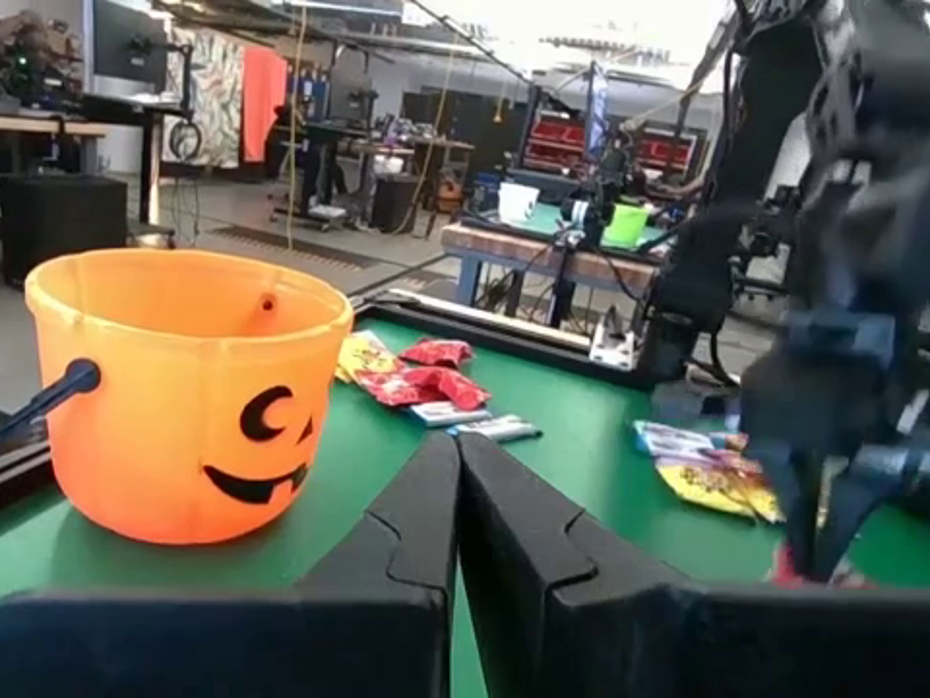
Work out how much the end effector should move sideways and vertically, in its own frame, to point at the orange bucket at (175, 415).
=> left by 0.117 m, down by 0.072 m
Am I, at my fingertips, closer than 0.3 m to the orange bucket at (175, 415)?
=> yes
